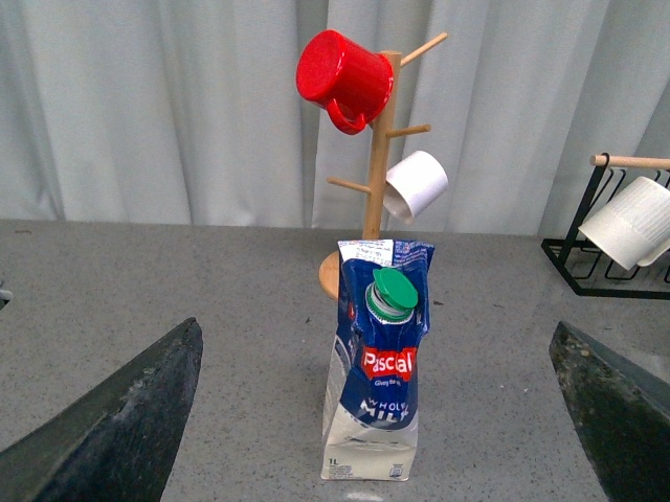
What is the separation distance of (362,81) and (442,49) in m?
0.22

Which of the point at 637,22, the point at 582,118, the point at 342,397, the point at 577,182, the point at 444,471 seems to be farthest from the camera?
the point at 577,182

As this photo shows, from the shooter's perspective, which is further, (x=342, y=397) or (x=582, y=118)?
(x=582, y=118)

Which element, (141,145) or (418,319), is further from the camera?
(141,145)

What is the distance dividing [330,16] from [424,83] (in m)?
0.15

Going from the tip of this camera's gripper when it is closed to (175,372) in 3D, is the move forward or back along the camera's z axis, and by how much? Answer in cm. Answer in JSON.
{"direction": "back", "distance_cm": 1.8}

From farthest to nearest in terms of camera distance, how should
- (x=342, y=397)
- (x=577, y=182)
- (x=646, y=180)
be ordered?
(x=577, y=182) > (x=646, y=180) > (x=342, y=397)

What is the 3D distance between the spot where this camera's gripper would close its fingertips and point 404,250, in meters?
0.18

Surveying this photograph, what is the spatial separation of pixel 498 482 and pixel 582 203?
40.6 cm

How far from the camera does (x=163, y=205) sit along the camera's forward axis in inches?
26.38

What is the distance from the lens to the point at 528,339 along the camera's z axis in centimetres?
50.8

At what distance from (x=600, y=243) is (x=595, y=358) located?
0.54 metres

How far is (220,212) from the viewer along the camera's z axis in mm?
687

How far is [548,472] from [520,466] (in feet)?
0.08

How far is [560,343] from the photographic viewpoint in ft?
0.32

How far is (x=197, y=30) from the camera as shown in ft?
1.76

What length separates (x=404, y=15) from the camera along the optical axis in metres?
0.54

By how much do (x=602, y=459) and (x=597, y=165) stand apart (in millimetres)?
566

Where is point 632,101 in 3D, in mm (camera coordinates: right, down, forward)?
(437, -228, 606)

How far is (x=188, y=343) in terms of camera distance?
0.09 meters

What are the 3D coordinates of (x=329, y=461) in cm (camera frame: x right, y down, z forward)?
(-0.4, 16.5, 33.5)

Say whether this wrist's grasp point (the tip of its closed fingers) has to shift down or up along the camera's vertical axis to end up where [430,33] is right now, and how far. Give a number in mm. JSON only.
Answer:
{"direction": "up", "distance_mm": 306}

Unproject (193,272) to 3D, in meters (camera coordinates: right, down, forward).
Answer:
(-0.196, 0.021, 0.579)

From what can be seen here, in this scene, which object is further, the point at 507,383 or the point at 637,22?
the point at 637,22

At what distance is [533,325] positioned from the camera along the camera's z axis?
531 mm

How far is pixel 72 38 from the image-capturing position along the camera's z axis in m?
0.53

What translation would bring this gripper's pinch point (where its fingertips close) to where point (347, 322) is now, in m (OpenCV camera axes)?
(-0.002, 0.025, 0.177)
